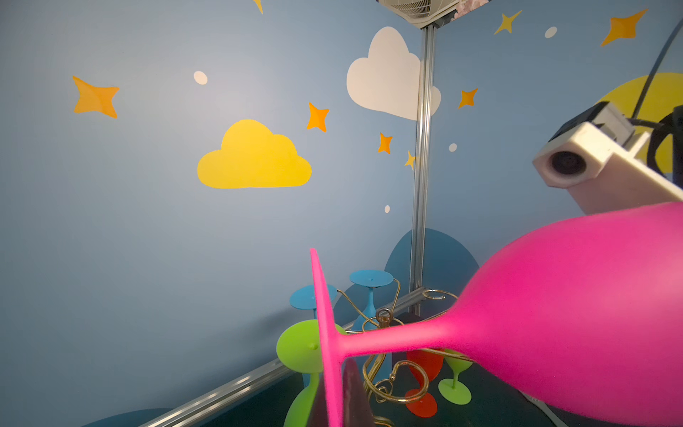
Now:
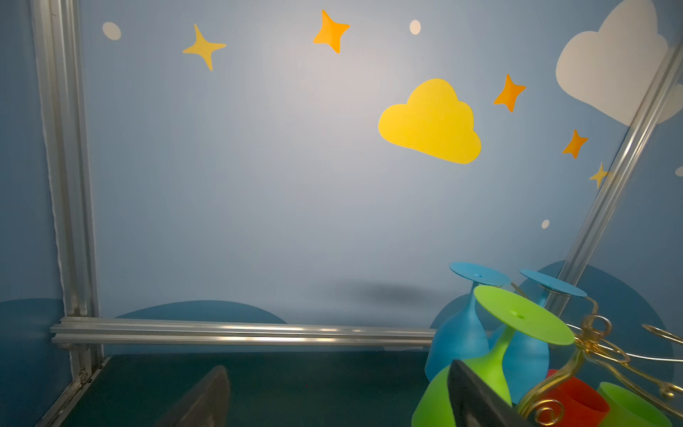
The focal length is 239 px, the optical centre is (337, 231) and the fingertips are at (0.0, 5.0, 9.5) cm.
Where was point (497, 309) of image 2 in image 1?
[291, 351]
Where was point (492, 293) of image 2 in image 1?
[291, 335]
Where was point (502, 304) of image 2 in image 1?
[300, 341]
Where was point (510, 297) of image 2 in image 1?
[311, 328]
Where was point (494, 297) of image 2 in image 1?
[290, 340]
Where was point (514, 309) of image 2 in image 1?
[312, 340]
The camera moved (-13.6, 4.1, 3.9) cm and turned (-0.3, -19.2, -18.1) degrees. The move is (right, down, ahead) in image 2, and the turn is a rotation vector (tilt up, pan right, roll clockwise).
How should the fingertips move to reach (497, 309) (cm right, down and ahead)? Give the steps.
In image 1: (291, 351)
Lens distortion: small
With the camera's turn undone = (291, 351) rotated by (0.3, 19.2, 18.1) degrees = (337, 338)
Parallax in x = 337 - 497 = -160 px
Pixels from centre = 337 - 337 = 0 px
Depth = (focal length × move right - pixels from centre × move ahead) / parallax = (239 × (-13.6) - 0 × 3.9) / (-160) = (-3250.4 - 0) / (-160) = -3250.4 / (-160) = 20.3 cm
Right of the camera ≈ 13.6 cm
Down from the camera ≈ 6.1 cm
Offset = (right, down, depth) - fingertips = (13.6, 6.1, 20.3) - (0.0, 5.0, 9.5) = (13.6, 1.1, 10.8) cm
Between the fingers? no
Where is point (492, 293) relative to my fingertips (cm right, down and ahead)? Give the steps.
In image 1: (291, 335)
Lens distortion: small
With the camera's turn undone = (291, 335) rotated by (0.3, 19.2, 18.1) degrees = (342, 324)
Parallax in x = 342 - 492 = -150 px
Pixels from centre = 342 - 337 = 5 px
Depth = (focal length × move right - pixels from centre × move ahead) / parallax = (239 × (-13.6) - 5 × 3.9) / (-150) = (-3250.4 - 19.5) / (-150) = -3269.9 / (-150) = 21.8 cm
Right of the camera ≈ 14.1 cm
Down from the camera ≈ 5.2 cm
Offset = (right, down, depth) - fingertips = (14.1, 5.2, 21.8) - (0.0, 5.0, 9.5) = (14.1, 0.2, 12.3) cm
Between the fingers? no
